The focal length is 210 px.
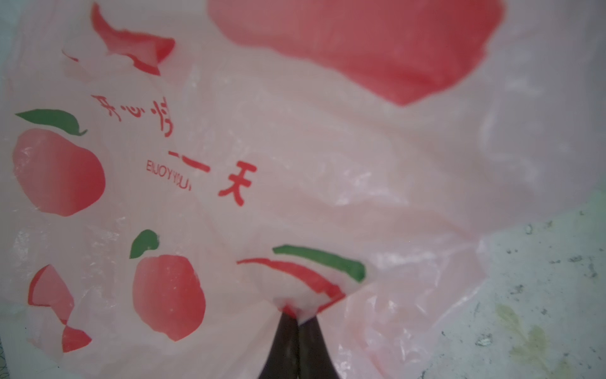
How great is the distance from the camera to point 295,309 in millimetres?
81

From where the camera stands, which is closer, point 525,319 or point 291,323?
point 291,323

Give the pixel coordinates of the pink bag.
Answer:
(327, 170)

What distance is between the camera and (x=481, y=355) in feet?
0.646

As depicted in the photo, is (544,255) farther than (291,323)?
Yes

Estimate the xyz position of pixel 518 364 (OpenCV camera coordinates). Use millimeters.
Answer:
(200, 154, 193)

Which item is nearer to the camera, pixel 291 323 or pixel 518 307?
pixel 291 323

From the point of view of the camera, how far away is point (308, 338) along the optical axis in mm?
68

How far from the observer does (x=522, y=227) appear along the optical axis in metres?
0.196

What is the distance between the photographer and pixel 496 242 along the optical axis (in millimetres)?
198

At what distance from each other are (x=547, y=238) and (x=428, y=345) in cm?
14.1

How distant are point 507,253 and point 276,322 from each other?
218 mm

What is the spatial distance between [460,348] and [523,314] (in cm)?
6.3

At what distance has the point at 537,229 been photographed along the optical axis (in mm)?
194

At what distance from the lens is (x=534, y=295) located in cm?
19.3

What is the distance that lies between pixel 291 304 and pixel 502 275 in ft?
0.735

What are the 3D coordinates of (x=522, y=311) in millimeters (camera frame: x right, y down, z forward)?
(204, 109, 194)

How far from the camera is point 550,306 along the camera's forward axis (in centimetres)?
19.1
